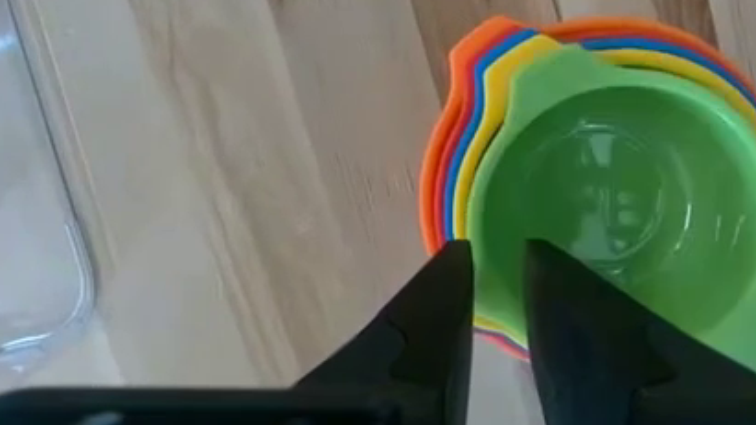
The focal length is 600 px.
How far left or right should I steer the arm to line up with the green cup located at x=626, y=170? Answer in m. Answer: It's 0.030 meters to the right.
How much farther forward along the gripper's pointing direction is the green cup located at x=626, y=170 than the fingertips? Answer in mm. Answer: Around 31 millimeters forward.
